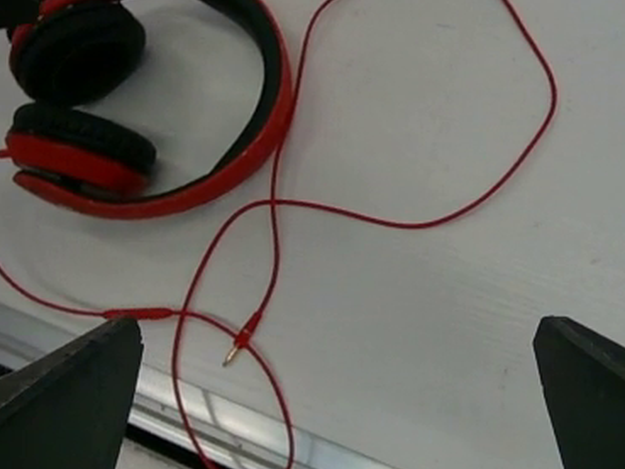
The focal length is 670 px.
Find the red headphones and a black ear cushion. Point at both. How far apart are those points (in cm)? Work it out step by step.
Red headphones: pixel (78, 161), depth ≈ 38.3 cm
Black ear cushion: pixel (71, 127), depth ≈ 38.2 cm
Offset across the image ≈ 2.0 cm
Depth offset = 38.3 - 38.2 = 0.1 cm
Total distance = √(offset across the image² + depth offset²) = √(2.0² + 0.1²) = 2.0 cm
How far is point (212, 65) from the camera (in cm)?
46.7
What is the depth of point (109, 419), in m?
0.13
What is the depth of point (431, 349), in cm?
38.6
